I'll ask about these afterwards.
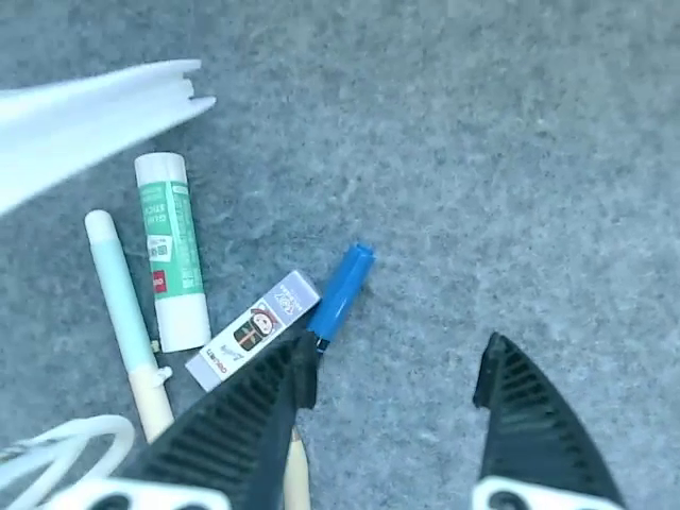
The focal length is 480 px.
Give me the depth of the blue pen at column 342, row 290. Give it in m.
0.19 meters.
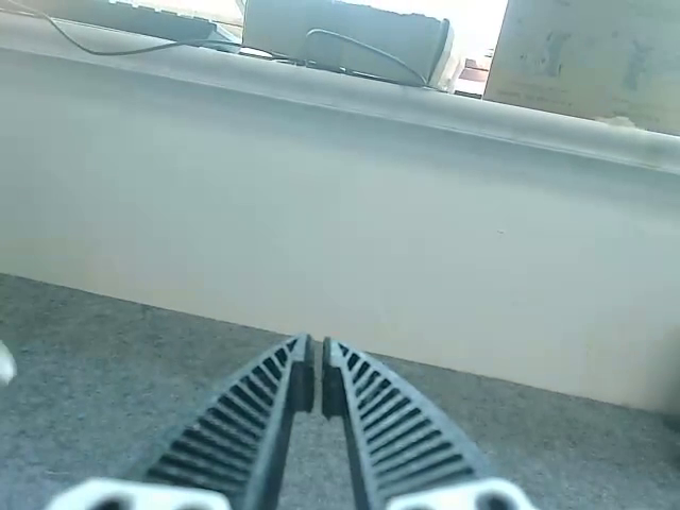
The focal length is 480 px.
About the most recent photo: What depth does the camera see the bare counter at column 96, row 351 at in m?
0.43 meters.
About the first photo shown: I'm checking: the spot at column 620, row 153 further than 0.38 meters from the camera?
No.
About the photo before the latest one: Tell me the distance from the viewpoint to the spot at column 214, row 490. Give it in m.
0.08 meters.
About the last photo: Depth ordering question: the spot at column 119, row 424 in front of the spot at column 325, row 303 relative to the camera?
Yes.
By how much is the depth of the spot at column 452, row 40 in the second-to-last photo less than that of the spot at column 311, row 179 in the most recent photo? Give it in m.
0.26 meters.
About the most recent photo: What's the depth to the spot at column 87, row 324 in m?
0.47 meters.
